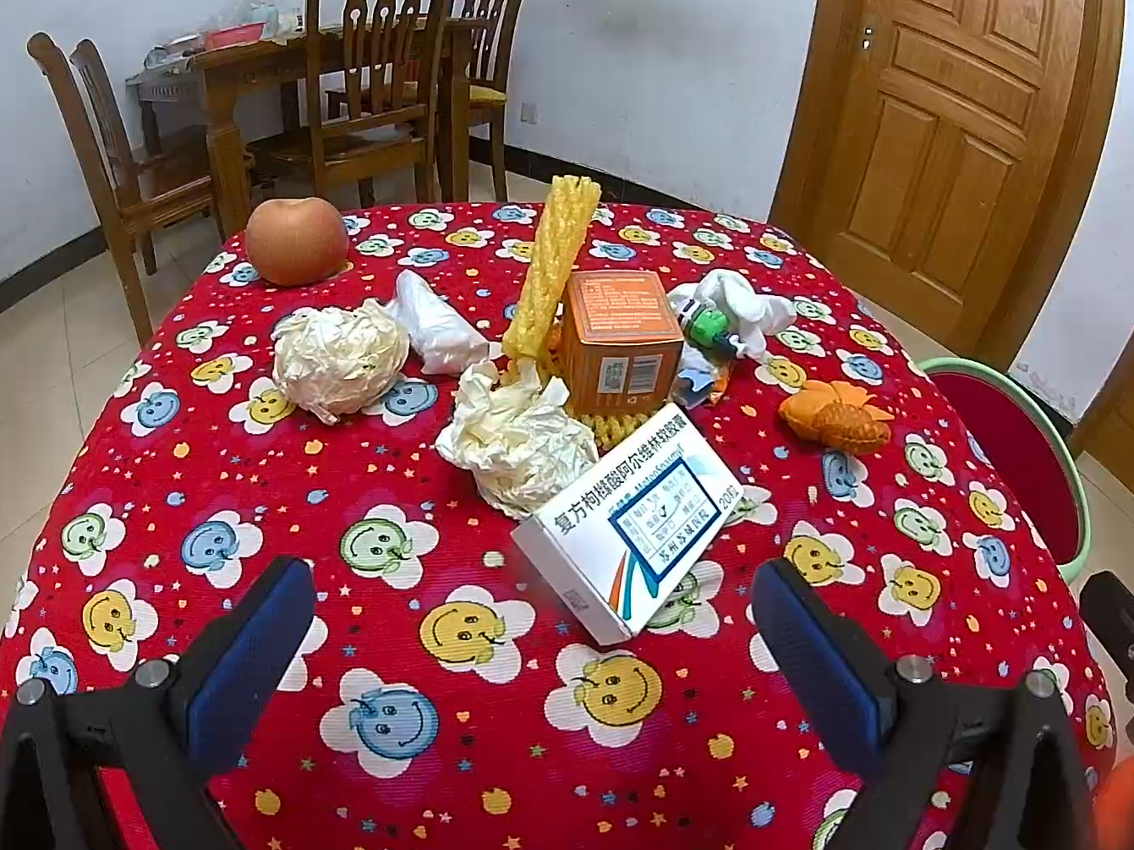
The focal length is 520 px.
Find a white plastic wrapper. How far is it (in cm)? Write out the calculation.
Pixel: (438, 326)
Edge pixels: (414, 350), (454, 309)
Span in pixels = sqrt((454 - 414)^2 + (350 - 309)^2) = 57 px
Actual span: about 3.0 cm
Depth = focal length * actual span / span in pixels = 520 * 3.0 / 57 = 27.4 cm
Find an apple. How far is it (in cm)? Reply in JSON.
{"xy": [296, 241], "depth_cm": 31.6}
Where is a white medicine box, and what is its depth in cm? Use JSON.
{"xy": [628, 529], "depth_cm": 16.5}
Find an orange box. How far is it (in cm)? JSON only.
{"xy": [620, 342], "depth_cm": 20.4}
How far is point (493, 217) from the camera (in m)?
0.434
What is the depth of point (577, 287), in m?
0.226
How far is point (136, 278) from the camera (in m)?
0.996
